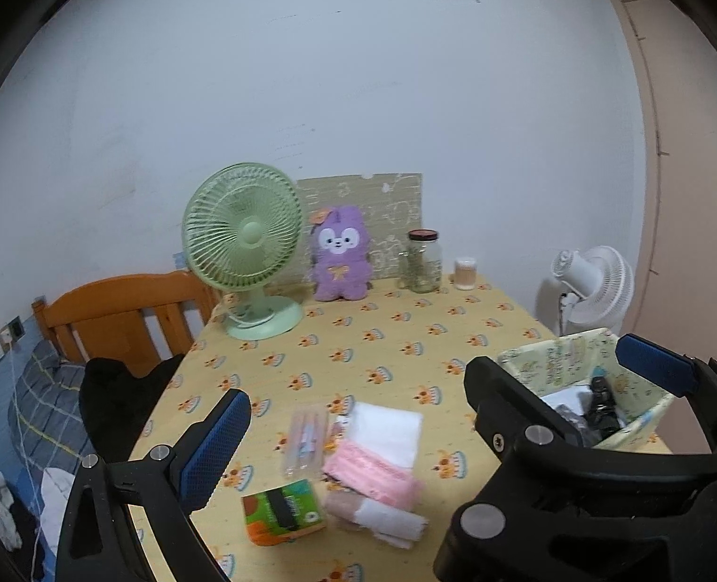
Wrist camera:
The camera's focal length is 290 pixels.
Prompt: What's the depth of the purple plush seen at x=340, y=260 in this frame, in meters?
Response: About 0.642 m

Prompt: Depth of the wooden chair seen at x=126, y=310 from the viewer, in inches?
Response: About 26.9 in

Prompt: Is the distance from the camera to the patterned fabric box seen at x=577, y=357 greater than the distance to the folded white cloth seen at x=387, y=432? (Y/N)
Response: Y

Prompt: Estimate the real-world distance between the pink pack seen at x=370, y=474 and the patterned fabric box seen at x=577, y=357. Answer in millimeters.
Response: About 293 mm

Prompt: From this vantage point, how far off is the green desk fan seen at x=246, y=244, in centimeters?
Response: About 42.8 cm

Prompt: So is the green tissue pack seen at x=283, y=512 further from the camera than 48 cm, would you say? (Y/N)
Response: N

